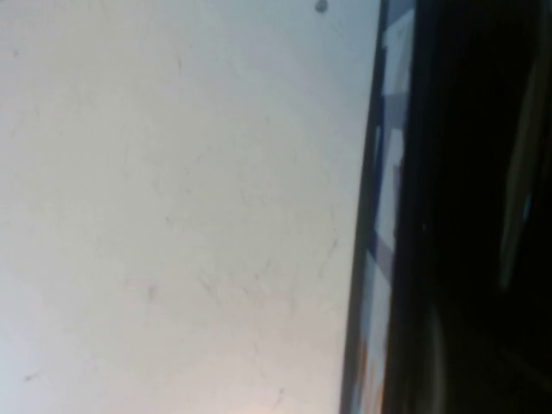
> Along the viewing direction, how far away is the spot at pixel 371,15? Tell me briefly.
Roughly 134 mm from the viewpoint.
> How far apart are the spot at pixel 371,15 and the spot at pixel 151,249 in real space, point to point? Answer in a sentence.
They're about 85 mm apart.
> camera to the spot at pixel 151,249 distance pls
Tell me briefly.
Looks like 147 mm.
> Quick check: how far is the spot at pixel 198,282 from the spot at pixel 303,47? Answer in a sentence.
It's about 70 mm.
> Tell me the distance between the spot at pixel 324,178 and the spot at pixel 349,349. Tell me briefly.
50 mm
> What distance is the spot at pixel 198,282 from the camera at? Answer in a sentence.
Its depth is about 149 mm.
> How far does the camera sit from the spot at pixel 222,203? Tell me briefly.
Estimated at 144 mm.
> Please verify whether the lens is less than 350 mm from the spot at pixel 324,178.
Yes
